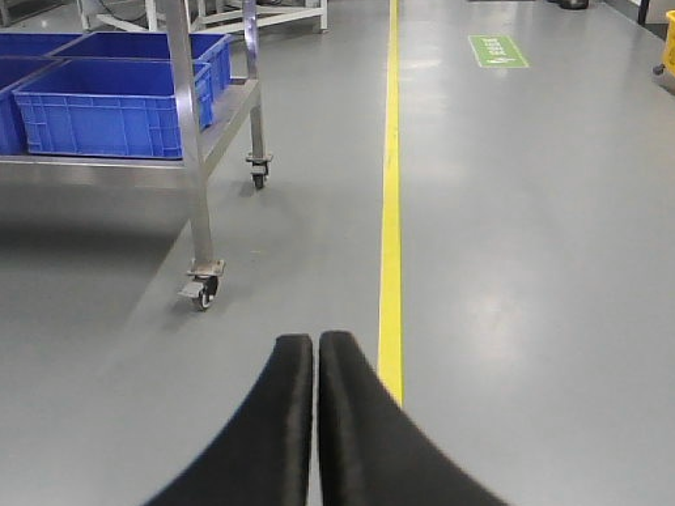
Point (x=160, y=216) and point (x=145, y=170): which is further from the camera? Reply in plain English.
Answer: Point (x=160, y=216) is the farther one.
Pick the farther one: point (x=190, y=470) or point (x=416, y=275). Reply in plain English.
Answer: My answer is point (x=416, y=275).
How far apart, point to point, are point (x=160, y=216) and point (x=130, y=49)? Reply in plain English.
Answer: My estimate is 1.8 ft.
